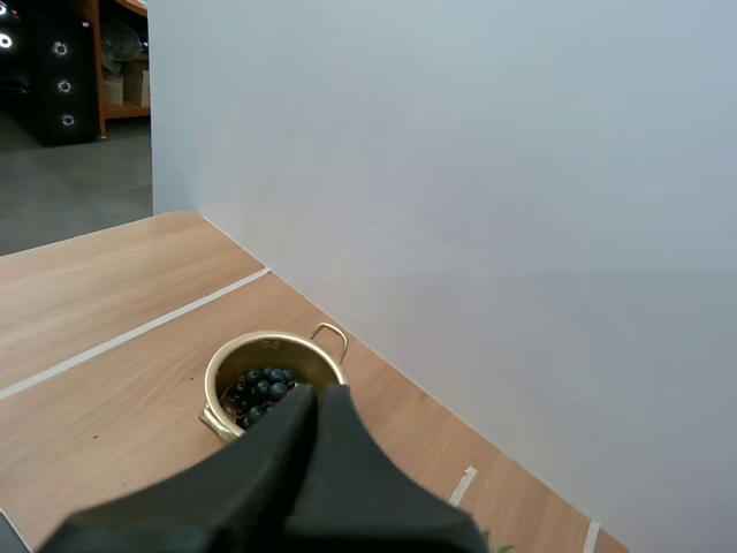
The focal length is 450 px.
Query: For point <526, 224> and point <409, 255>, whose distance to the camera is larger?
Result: point <409, 255>
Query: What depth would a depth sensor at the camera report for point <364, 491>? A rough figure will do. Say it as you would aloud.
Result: six centimetres
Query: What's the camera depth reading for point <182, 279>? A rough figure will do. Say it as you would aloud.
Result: sixty-nine centimetres
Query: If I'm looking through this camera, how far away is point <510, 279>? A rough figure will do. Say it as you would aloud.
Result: fifty-two centimetres
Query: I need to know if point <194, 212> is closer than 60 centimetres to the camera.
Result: no
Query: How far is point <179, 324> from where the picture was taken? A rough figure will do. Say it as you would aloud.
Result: sixty-two centimetres
